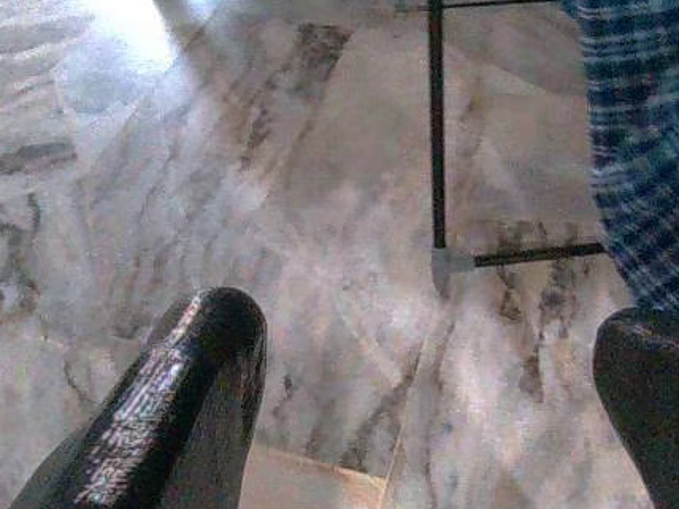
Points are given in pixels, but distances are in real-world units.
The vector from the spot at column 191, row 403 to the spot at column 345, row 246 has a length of 87 cm.
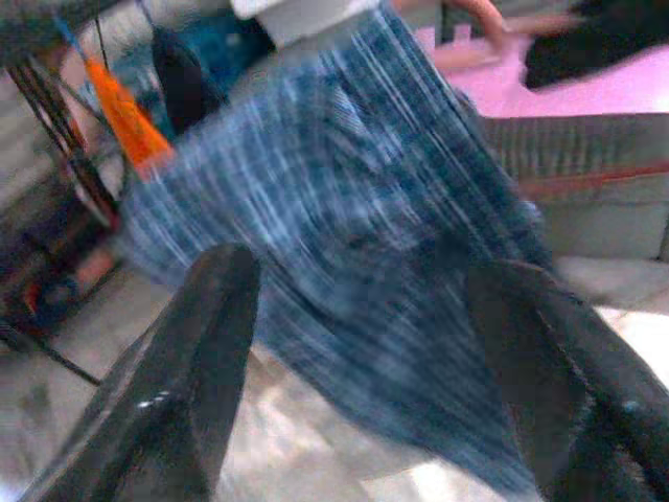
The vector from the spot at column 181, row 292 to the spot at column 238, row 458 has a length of 101 cm.
